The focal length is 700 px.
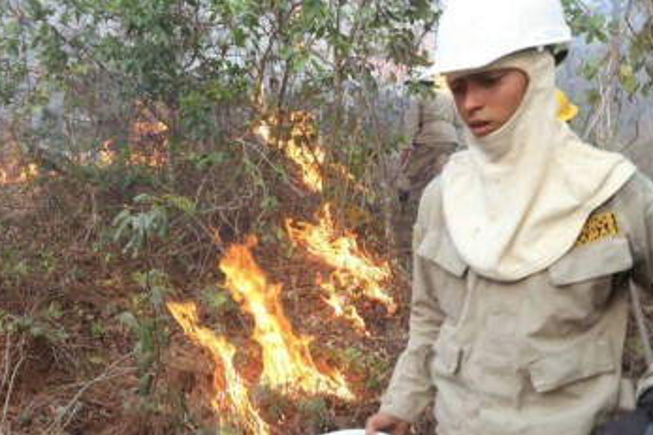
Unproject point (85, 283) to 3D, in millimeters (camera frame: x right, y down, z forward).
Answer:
(-1917, 520, 5356)

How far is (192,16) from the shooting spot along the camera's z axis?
21.0ft

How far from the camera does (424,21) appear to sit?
21.7ft

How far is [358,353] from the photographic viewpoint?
14.9 ft

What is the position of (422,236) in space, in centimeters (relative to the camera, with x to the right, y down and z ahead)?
(31, 7, 240)

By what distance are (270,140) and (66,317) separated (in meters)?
2.45

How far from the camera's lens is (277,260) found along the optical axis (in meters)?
6.06

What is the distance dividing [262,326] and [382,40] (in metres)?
2.89

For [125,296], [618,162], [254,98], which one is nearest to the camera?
[618,162]

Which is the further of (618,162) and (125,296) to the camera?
(125,296)

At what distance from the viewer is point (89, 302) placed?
518cm

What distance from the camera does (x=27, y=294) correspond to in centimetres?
489

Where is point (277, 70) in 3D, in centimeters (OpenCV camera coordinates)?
(-46, -134, 652)

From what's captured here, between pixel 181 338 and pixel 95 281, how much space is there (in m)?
1.09

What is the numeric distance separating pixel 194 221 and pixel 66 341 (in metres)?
1.87

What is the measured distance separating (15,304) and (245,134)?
2588 mm

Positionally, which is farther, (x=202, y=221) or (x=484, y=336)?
(x=202, y=221)

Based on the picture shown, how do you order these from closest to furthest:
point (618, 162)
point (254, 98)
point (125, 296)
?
1. point (618, 162)
2. point (125, 296)
3. point (254, 98)

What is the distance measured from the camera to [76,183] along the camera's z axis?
6.30 m

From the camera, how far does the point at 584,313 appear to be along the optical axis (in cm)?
200

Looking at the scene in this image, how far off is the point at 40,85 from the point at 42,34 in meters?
0.49

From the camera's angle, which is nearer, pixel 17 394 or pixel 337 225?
pixel 17 394

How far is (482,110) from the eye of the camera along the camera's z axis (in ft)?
6.71
